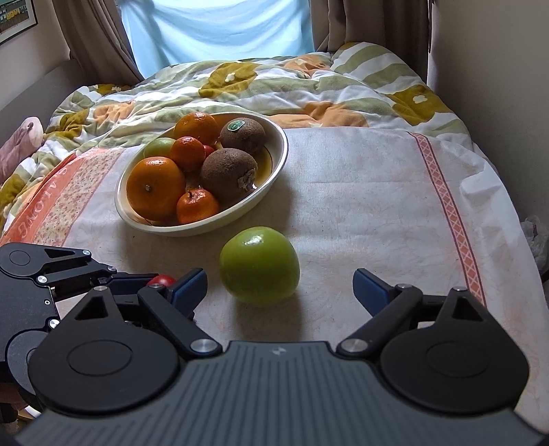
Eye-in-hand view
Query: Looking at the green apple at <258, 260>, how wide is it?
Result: 5.2 cm wide.
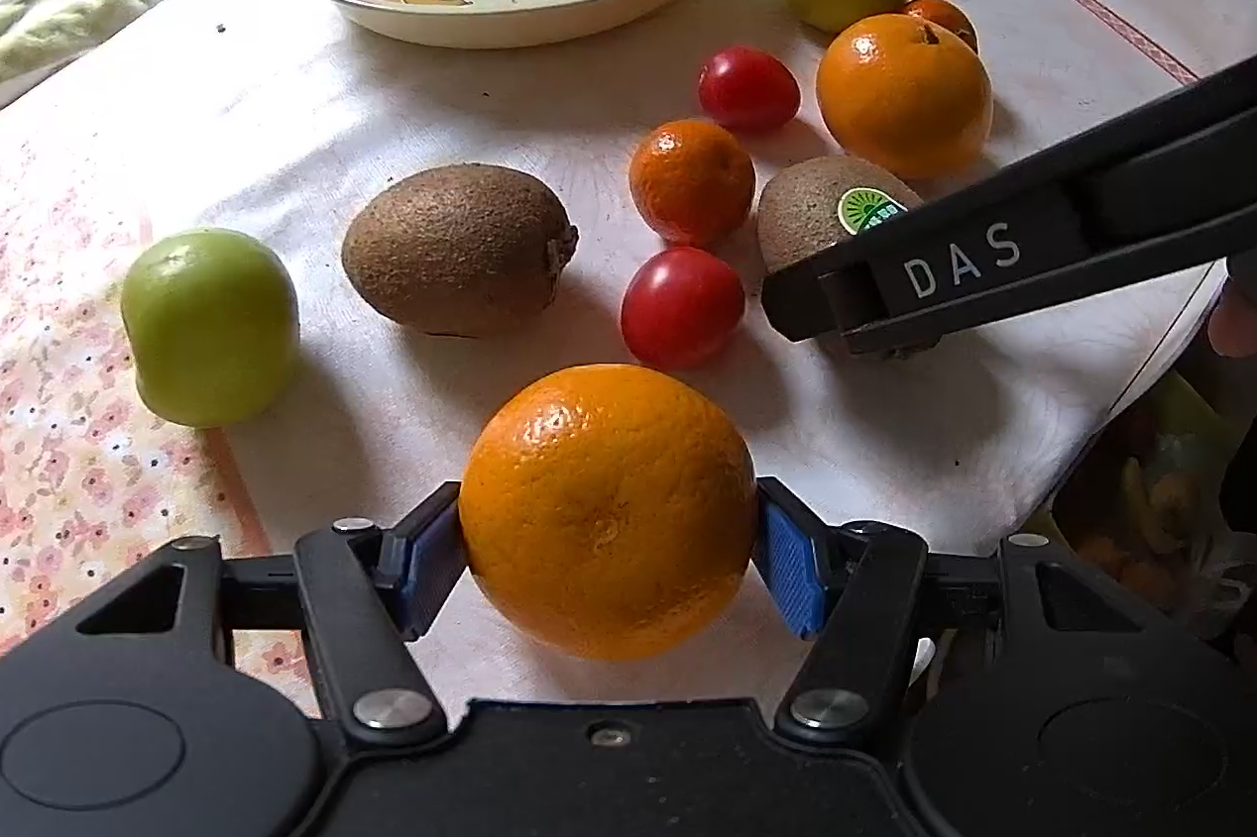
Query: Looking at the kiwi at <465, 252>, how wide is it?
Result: 6.0 cm wide.
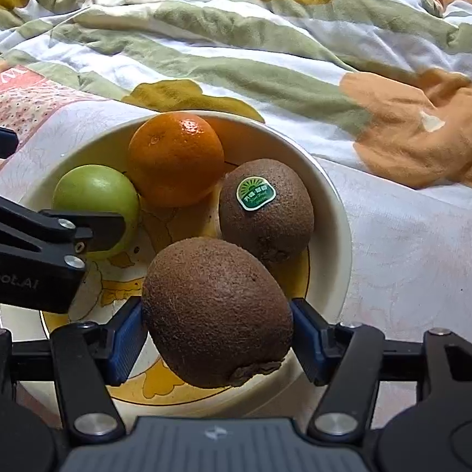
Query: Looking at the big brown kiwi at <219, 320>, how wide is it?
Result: 4.3 cm wide.
